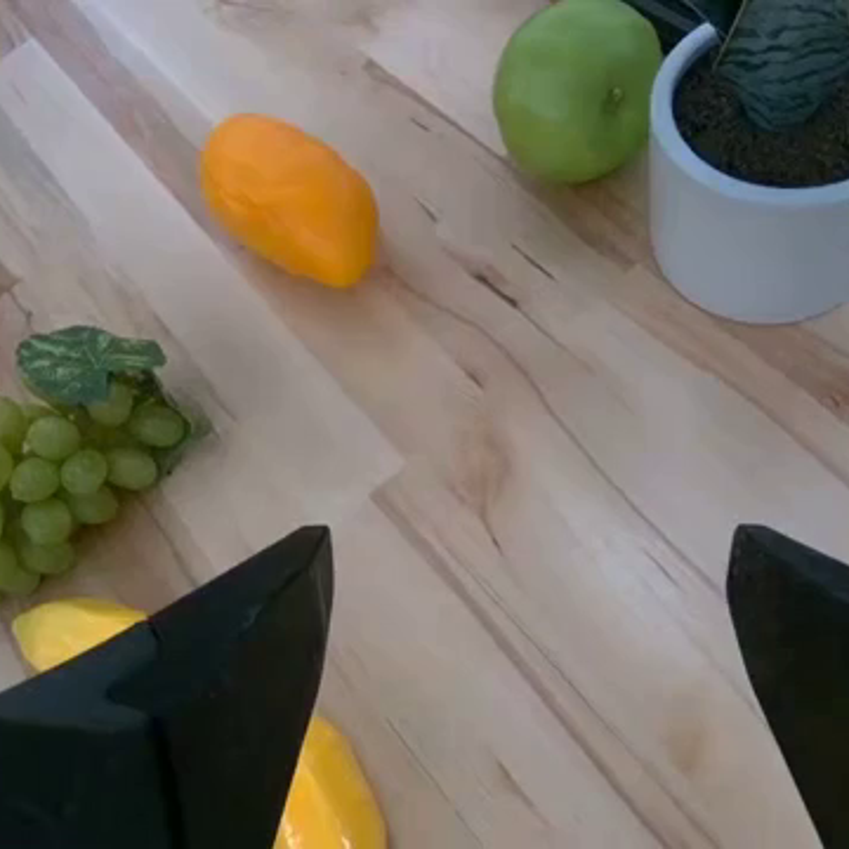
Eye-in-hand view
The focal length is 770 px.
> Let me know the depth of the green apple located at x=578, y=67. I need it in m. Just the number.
0.301
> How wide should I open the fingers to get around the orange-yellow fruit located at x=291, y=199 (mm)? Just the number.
54
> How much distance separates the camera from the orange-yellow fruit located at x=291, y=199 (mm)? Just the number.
321
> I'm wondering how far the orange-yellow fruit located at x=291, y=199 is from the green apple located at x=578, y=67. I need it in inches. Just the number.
5.0
